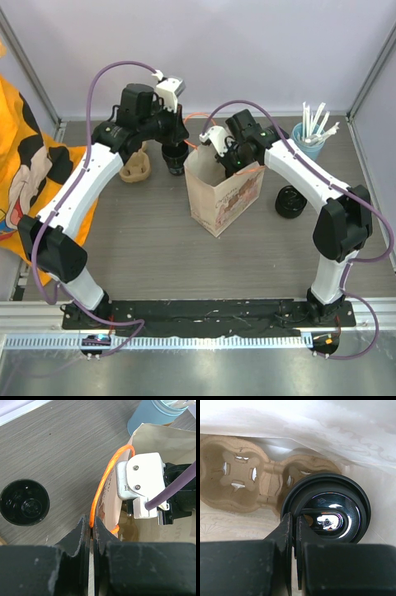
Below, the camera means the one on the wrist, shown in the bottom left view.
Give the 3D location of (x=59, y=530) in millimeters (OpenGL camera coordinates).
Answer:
(-100, -84, -416)

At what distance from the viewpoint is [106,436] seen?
50.3 centimetres

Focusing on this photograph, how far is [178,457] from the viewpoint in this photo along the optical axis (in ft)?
0.94

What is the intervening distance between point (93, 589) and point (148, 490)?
0.35 meters

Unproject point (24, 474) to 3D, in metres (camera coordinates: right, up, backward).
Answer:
(-0.197, 0.064, -0.424)

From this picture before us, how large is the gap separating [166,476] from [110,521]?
0.288ft

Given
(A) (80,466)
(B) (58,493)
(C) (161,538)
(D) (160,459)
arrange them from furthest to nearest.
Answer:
(A) (80,466) → (B) (58,493) → (C) (161,538) → (D) (160,459)

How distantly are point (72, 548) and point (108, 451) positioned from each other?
454 millimetres

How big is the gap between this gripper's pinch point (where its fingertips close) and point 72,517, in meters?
0.29

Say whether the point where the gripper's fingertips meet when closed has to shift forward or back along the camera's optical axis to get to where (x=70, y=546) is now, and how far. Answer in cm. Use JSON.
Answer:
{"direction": "back", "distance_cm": 7.2}

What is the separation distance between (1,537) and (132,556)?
1.417ft

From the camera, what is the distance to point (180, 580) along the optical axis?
3.0 centimetres

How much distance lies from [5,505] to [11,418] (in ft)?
0.97

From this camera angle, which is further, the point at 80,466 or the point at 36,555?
the point at 80,466

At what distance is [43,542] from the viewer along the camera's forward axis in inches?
15.80

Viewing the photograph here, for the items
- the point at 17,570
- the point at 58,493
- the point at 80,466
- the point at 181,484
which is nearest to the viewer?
the point at 17,570

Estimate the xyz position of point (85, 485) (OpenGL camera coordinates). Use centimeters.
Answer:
(-3.7, 3.5, -45.6)

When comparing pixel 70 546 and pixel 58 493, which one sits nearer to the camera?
pixel 70 546

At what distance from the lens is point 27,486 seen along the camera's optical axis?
0.32 meters

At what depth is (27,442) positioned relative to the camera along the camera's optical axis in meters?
0.44

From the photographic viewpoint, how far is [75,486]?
44.9 cm

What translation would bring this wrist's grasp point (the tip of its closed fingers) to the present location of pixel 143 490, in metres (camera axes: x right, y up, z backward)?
(0.053, 0.026, -0.013)

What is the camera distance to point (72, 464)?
18.11 inches

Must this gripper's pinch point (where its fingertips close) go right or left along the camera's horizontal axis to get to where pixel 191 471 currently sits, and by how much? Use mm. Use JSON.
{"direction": "right", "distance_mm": 66}

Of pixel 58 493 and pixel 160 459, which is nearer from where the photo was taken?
pixel 160 459

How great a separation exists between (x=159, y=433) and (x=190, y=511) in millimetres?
120

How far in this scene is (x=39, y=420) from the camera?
46.3 centimetres
